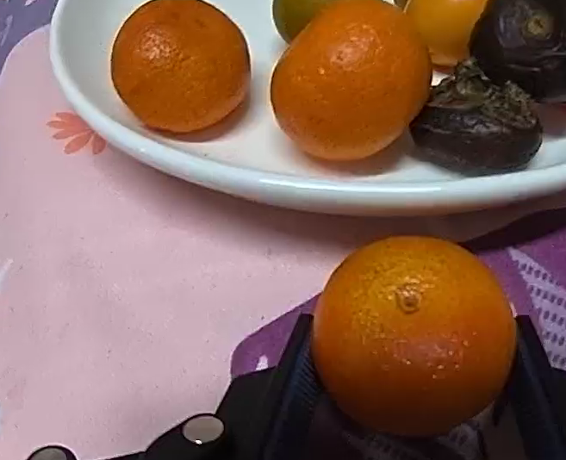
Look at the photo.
farther object (point (376, 413) | point (228, 351)):
point (228, 351)
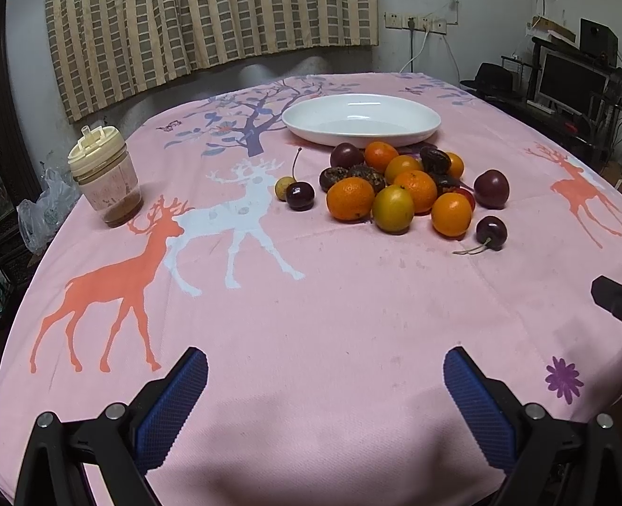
farther object (the white oval plate @ (361, 119) | the lidded plastic jar @ (106, 177)):
the white oval plate
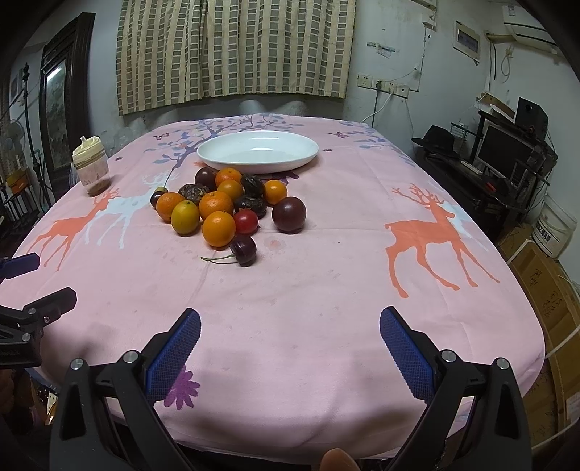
farther object (the lone cherry @ (245, 250) | the white oval plate @ (257, 151)):
the white oval plate
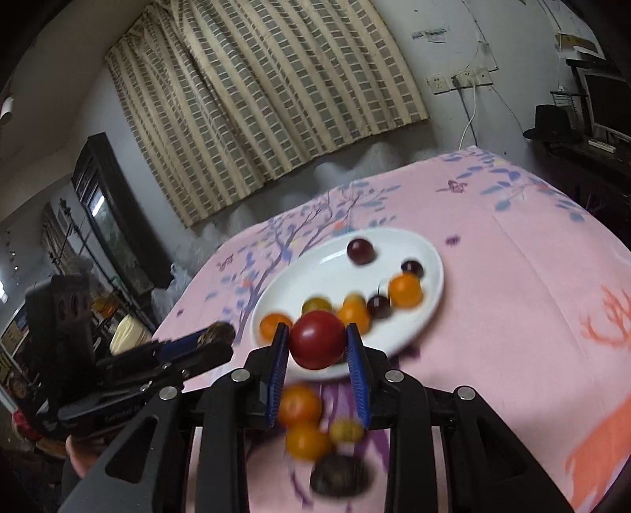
farther object (the checked curtain @ (256, 99) | point (177, 152)):
point (177, 152)
